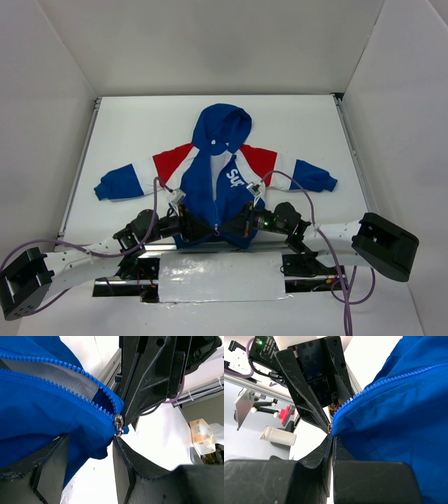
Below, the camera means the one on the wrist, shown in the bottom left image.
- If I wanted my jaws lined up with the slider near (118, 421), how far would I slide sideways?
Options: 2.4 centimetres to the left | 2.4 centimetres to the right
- 2.4 centimetres to the right
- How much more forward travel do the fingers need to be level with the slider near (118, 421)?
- 0.8 centimetres.
